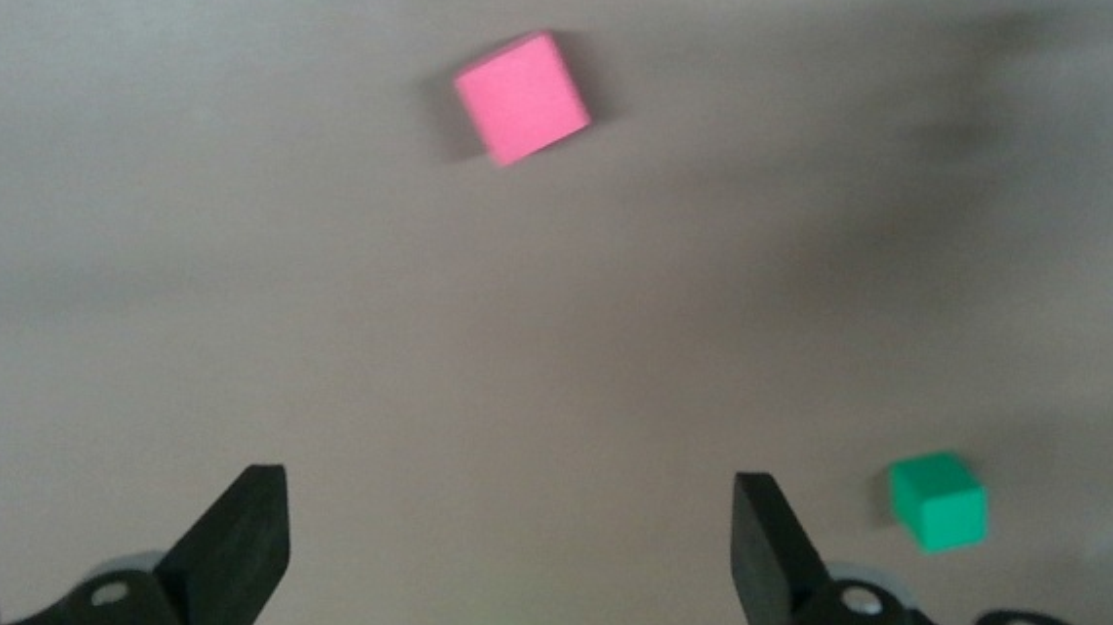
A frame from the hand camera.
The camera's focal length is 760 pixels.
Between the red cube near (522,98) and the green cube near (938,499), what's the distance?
roughly 439 mm
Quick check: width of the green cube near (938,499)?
roughly 72 mm
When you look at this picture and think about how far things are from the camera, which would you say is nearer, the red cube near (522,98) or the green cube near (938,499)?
the red cube
